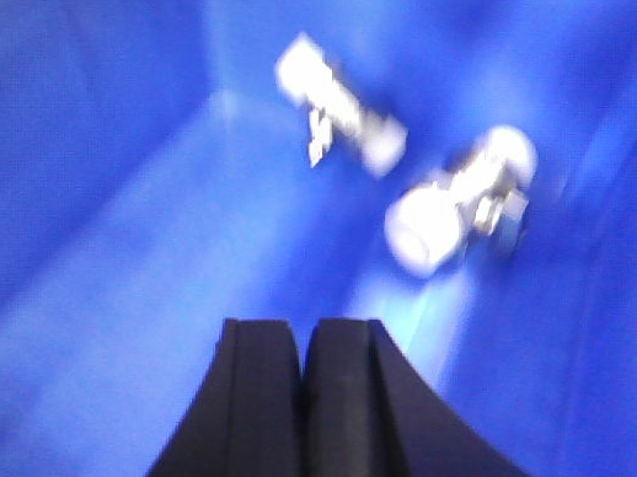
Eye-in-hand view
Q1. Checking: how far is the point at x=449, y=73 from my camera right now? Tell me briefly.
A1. Depth: 35.5 cm.

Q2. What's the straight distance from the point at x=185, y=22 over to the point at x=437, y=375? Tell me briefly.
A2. roughly 25.8 cm

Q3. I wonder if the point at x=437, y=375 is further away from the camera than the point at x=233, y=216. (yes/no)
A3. no

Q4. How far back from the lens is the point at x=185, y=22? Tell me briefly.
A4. Roughly 37.1 cm.

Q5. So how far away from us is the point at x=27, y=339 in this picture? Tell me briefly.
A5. 33.7 cm.

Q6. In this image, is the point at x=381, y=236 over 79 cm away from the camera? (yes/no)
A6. no

